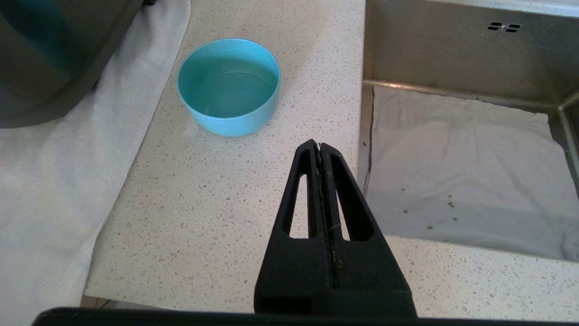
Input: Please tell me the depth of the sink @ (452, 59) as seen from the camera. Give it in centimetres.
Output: 55
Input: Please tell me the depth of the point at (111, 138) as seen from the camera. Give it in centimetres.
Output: 33
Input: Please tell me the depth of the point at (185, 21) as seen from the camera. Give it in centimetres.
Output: 41
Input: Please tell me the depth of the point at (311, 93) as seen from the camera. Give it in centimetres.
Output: 37
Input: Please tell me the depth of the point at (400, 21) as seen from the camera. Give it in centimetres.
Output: 50
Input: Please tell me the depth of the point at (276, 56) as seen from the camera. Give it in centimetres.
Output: 39
